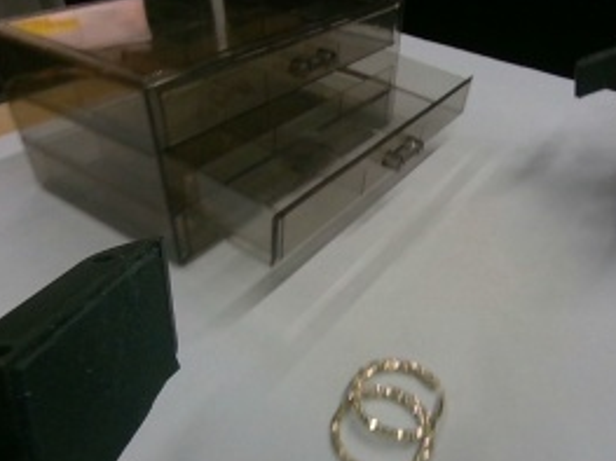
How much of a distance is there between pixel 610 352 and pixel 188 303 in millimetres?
224

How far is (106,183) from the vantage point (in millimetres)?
301

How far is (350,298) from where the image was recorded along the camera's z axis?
0.917 ft

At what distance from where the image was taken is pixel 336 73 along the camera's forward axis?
13.67 inches

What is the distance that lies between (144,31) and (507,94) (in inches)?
14.25

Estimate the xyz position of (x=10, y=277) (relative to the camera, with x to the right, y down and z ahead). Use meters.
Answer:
(-0.158, 0.025, 0.295)

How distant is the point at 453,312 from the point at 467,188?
0.130 m

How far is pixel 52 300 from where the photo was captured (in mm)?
74

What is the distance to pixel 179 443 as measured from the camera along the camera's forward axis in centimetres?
21.6

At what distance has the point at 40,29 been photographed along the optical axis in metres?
0.296

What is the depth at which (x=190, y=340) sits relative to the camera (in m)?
0.258

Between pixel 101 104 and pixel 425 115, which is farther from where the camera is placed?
pixel 425 115

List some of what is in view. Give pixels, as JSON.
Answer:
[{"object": "smoky clear drawer box", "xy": [218, 99]}]

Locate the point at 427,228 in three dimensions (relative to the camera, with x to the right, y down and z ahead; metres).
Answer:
(0.079, -0.002, 0.330)

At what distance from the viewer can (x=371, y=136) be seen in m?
0.413

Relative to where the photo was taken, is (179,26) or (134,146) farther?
(179,26)

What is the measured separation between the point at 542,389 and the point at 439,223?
0.437ft

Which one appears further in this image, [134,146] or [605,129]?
[605,129]
